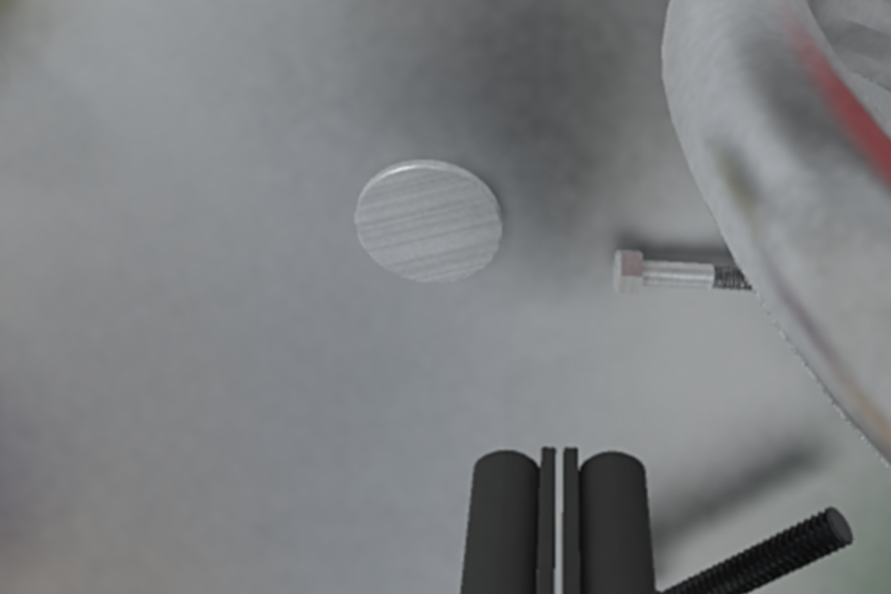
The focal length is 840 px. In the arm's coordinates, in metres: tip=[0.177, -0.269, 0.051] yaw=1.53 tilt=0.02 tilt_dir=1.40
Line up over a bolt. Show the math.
Bolt: at (673, 273)
Going straight down, the gripper lands at: (557, 331)
Gap right in the picture ≈ 0.017 m
Gap up in the picture ≈ 0.016 m
Picture right, in the arm's axes = (cos(yaw), sin(yaw)) = (cos(1.53), sin(1.53)) = (0.041, 0.999)
Picture up, in the arm's axes = (-sin(yaw), cos(yaw)) = (-0.999, 0.041)
Move = gap right × picture right + gap up × picture up = 0.017 × (0.041, 0.999) + 0.016 × (-0.999, 0.041) = (-0.015, 0.018) m
Target = tip + move = (0.177, -0.269) + (-0.015, 0.018) = (0.162, -0.251) m
Distance to move = √((-0.015)² + 0.018²) = 0.023 m
Lined up already (within 0.02 m)? 0.023 ≥ 0.02, so no
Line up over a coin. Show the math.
Coin: at (429, 221)
Going straight down, the gripper lands at: (557, 331)
Gap right in the picture ≈ -0.019 m
Gap up in the picture ≈ 0.024 m
Picture right, in the arm's axes = (cos(yaw), sin(yaw)) = (cos(1.53), sin(1.53)) = (0.041, 0.999)
Picture up, in the arm's axes = (-sin(yaw), cos(yaw)) = (-0.999, 0.041)
Move = gap right × picture right + gap up × picture up = -0.019 × (0.041, 0.999) + 0.024 × (-0.999, 0.041) = (-0.025, -0.018) m
Target = tip + move = (0.177, -0.269) + (-0.025, -0.018) = (0.152, -0.287) m
Distance to move = √((-0.025)² + (-0.018)²) = 0.031 m
Lined up already (within 0.02 m)? 0.031 ≥ 0.02, so no
